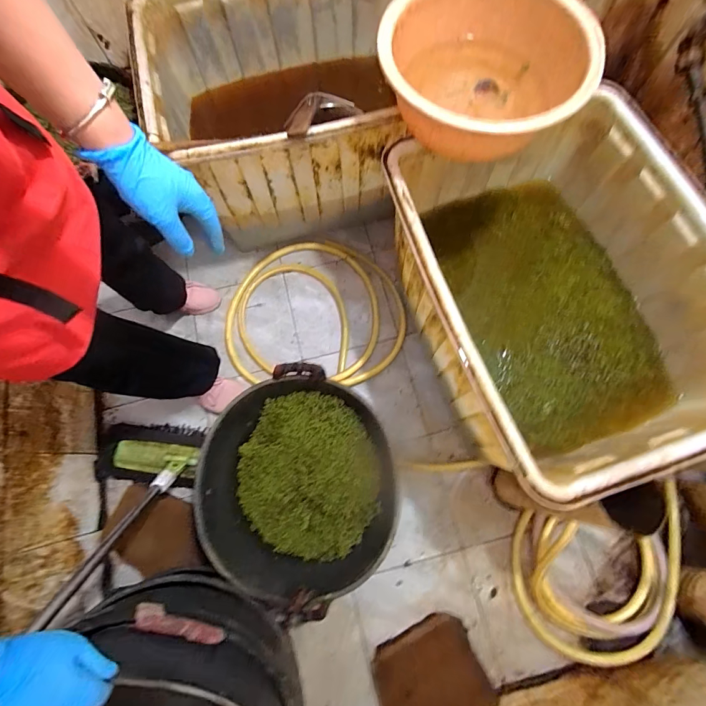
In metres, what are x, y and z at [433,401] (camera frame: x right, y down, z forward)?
(0.231, 0.140, 1.014)

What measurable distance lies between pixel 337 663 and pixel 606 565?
71.1 centimetres

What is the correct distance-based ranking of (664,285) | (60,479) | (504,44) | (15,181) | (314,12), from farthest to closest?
(314,12), (60,479), (664,285), (504,44), (15,181)

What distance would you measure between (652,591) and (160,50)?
6.031ft

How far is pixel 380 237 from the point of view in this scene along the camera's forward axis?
1155mm

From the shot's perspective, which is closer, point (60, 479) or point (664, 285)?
point (664, 285)

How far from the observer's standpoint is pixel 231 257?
3.771 feet

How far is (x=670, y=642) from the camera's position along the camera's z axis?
79.5 cm

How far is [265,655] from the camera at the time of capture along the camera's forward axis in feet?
1.756

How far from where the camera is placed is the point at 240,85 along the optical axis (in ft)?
3.707

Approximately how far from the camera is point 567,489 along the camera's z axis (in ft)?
1.780

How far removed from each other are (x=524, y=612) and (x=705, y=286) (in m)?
0.828

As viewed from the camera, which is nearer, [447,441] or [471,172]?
[471,172]

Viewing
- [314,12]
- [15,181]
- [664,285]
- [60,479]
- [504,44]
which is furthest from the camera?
[314,12]

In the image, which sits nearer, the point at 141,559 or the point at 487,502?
the point at 141,559

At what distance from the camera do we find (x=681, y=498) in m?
0.935

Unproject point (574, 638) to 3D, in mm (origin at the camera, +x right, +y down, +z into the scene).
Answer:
(528, 681, 845)

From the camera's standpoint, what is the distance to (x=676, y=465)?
21.29 inches

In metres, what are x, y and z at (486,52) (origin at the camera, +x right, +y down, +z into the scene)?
(0.273, -0.617, 0.727)

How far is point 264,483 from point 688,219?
107.2 cm

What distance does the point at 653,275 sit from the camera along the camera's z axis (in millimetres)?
795

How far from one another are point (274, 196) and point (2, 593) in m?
0.998

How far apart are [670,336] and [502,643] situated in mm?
829
